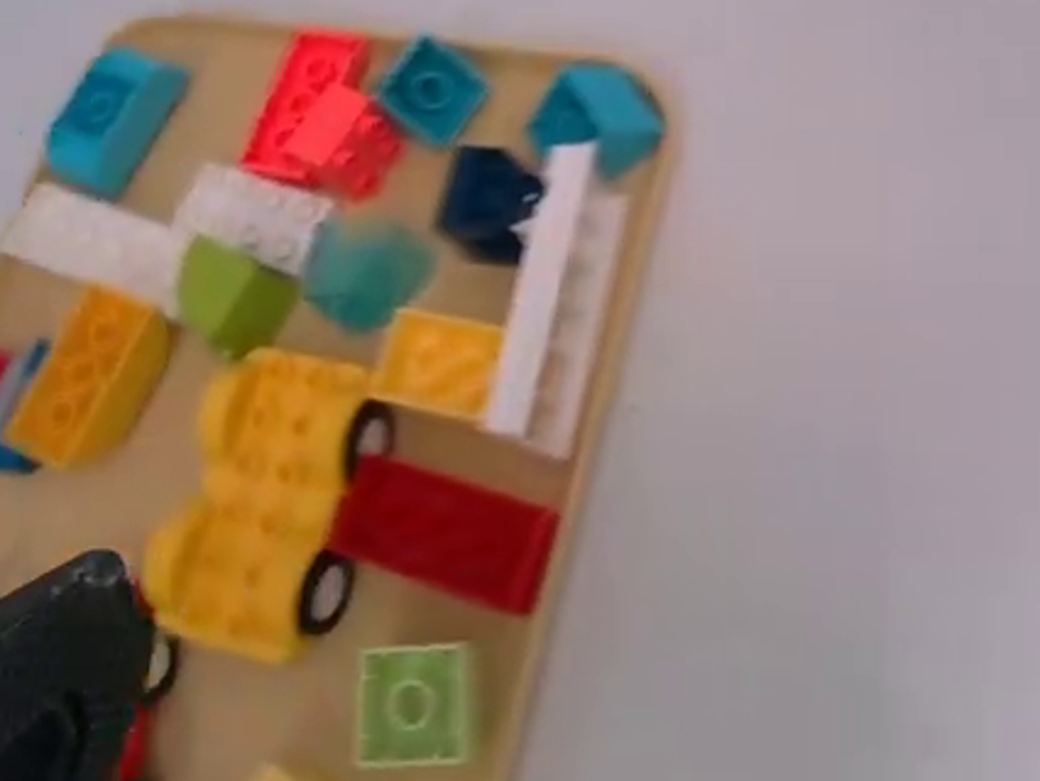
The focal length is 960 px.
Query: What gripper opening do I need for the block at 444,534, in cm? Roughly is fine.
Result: 3cm.
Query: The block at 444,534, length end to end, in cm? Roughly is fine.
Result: 7cm.
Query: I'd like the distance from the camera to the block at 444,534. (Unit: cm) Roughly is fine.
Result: 29cm.
